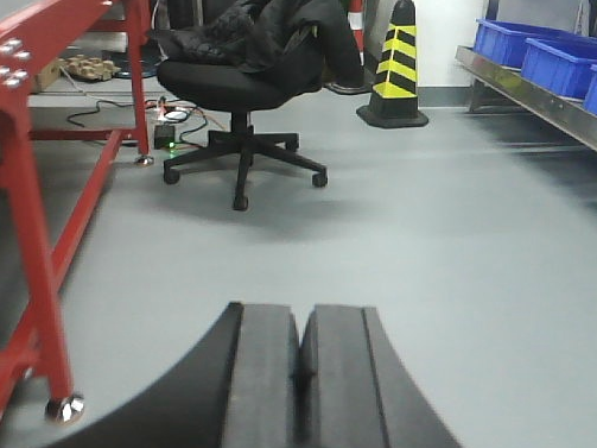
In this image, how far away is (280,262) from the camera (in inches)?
71.29

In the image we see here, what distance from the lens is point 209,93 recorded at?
6.573 feet

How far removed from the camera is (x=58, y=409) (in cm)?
121.9

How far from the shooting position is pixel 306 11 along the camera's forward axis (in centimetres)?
190.4

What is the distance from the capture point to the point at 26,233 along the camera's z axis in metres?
1.025

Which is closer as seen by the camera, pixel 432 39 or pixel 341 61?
pixel 341 61

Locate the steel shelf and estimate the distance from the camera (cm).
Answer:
(569, 127), 220.4 cm

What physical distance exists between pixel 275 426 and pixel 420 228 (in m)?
1.998

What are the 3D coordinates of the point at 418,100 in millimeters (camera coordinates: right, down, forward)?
(666, -687, 3279)

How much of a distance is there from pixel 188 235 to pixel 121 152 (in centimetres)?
82.2

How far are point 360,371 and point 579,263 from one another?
1995mm

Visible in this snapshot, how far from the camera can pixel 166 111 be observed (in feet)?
9.544

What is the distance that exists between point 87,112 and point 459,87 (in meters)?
1.978

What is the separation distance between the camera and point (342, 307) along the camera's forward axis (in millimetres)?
122

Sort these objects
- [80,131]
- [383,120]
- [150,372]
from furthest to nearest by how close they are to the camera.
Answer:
1. [383,120]
2. [80,131]
3. [150,372]

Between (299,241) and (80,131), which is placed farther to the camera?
(80,131)

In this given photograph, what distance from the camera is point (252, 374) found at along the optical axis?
98 mm

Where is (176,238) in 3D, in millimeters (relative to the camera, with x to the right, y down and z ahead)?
(-403, 47, 1931)
